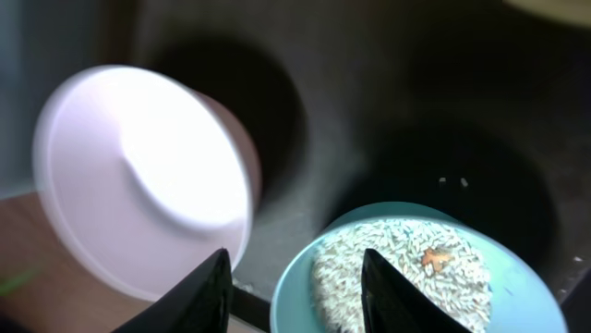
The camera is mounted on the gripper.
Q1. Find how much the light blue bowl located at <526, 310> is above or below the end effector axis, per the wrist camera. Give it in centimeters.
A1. down by 4.1 centimetres

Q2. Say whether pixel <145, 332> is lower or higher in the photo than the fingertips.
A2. lower

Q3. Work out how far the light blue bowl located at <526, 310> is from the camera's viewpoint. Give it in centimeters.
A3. 13.0 centimetres

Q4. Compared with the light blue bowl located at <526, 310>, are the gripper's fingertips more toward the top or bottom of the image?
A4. top

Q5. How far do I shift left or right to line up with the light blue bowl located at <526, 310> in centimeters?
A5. right by 10.3 centimetres

